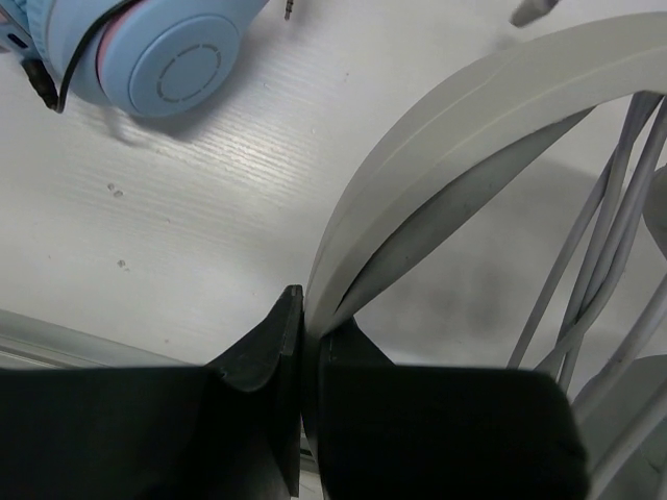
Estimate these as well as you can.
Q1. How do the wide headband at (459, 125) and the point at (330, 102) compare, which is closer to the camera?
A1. The wide headband at (459, 125)

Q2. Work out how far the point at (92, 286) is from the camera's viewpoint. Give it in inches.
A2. Around 9.0 in

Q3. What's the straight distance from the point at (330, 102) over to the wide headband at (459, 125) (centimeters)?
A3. Around 16.5 cm

